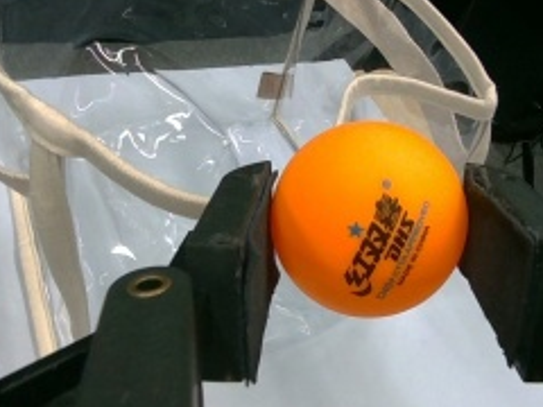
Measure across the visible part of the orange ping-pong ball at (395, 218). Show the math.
Real size ≈ 3.6 cm
Edge pixels: (272, 218), (467, 218)
Apparent size = 467 - 272 = 195 px
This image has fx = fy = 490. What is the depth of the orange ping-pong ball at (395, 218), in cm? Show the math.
Distance from the camera = focal length · real size / apparent size = 490 · 3.6 / 195 = 9.0 cm
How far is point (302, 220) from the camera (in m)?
0.087
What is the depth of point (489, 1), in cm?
137.6
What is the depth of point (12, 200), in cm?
33.8
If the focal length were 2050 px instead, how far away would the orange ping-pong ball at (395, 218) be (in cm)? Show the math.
Distance from the camera = focal length · real size / apparent size = 2050 · 3.6 / 195 = 37.8 cm
